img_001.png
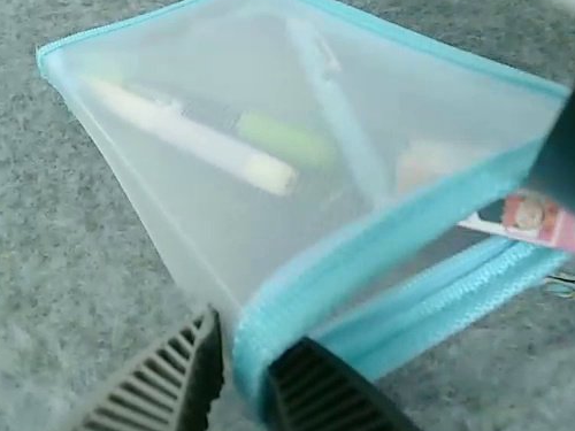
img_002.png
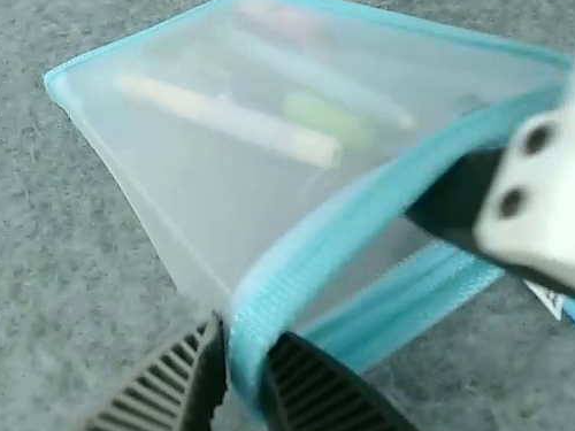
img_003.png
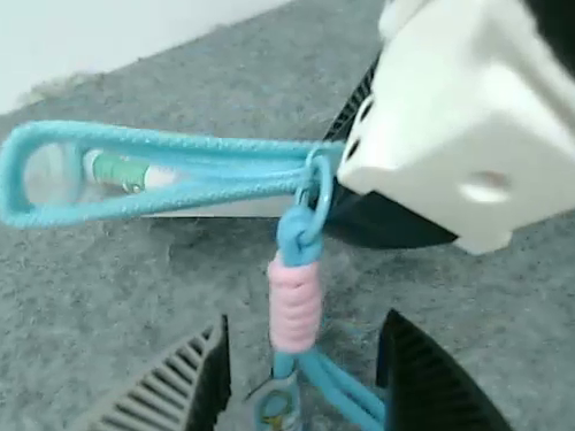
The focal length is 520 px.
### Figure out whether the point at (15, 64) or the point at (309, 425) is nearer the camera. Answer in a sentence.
In the comparison between the point at (309, 425) and the point at (15, 64), the closer to the camera is the point at (309, 425).

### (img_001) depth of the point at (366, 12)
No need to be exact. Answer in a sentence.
The estimated depth of the point at (366, 12) from the camera is 0.26 meters.

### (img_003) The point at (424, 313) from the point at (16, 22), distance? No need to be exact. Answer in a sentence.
Going straight from the point at (424, 313) to the point at (16, 22) covers 0.33 meters.

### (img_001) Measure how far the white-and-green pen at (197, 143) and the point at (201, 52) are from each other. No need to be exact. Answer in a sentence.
The actual distance between the white-and-green pen at (197, 143) and the point at (201, 52) is close to 0.05 meters.

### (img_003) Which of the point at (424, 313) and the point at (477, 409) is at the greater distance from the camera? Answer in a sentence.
Measured from the camera, the farther of the point at (424, 313) and the point at (477, 409) is the point at (424, 313).

